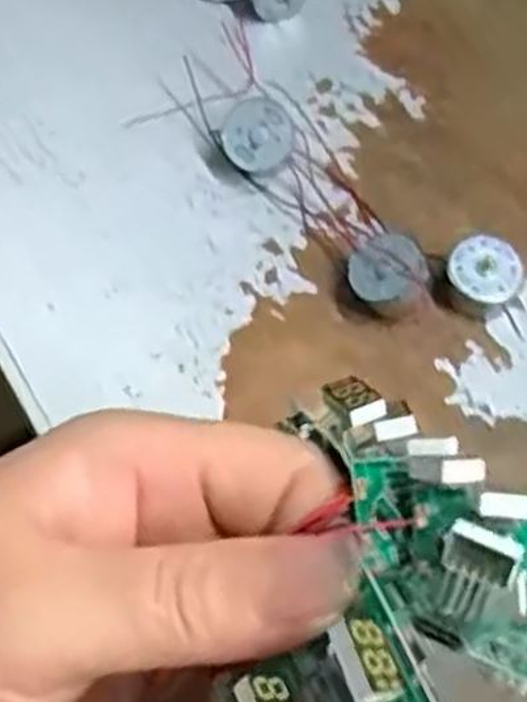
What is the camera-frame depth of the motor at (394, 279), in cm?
30.4
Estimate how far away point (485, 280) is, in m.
0.299
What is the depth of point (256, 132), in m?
0.321
